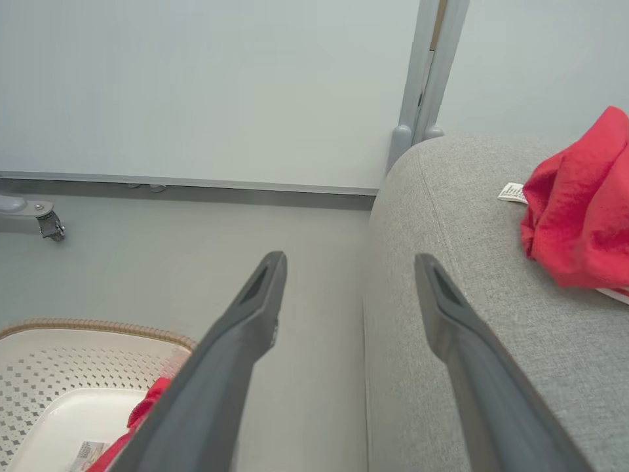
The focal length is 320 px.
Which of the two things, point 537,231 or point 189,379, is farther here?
point 537,231

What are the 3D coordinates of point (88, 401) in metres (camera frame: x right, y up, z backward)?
(-0.322, -0.237, -0.469)

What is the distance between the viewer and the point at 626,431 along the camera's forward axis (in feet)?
0.451

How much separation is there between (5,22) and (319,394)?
32.63 inches

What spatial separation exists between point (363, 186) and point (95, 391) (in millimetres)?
615

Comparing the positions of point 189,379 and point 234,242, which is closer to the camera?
point 189,379

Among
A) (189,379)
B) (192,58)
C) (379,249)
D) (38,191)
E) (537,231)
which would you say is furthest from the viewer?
(38,191)

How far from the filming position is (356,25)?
535 millimetres

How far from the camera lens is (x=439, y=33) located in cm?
53.7

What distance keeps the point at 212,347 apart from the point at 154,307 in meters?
0.596

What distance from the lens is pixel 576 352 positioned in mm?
168

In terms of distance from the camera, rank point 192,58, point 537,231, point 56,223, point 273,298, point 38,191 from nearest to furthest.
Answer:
1. point 273,298
2. point 537,231
3. point 192,58
4. point 56,223
5. point 38,191

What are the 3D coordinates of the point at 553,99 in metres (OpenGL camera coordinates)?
(0.467, 0.267, -0.585)

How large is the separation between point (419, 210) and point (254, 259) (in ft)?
1.447

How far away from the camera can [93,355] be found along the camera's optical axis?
1.414 ft

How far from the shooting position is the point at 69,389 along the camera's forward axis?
46.6cm

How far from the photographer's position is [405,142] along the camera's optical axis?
2.147 ft

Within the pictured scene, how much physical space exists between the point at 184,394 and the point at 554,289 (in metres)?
0.226

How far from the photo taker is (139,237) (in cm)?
73.0

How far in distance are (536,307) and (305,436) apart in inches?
14.68

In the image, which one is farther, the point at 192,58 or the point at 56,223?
the point at 56,223

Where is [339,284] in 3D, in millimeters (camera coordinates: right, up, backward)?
(49, -95, -634)

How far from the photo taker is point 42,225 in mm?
689
